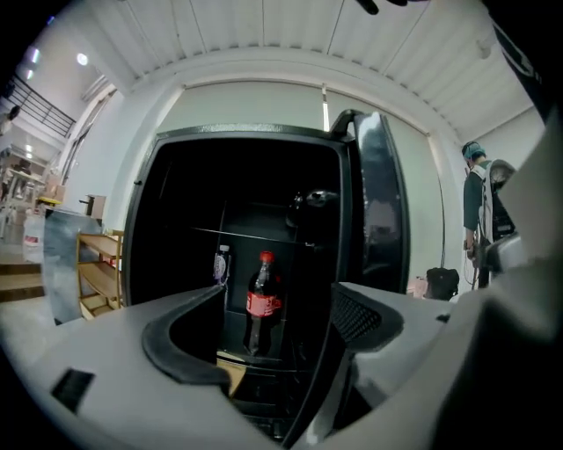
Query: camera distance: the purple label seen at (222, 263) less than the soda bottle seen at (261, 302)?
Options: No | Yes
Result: No
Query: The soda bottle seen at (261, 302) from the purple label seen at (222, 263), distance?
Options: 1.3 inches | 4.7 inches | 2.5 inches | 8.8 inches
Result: 8.8 inches
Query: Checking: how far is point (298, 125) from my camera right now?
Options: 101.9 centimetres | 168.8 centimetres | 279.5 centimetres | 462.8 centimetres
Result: 101.9 centimetres
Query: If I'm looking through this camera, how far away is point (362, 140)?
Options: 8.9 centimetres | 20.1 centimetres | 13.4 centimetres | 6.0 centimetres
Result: 13.4 centimetres
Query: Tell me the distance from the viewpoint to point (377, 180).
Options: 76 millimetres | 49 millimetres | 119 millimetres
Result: 119 millimetres
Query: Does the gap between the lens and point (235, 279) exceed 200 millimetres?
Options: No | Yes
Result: Yes
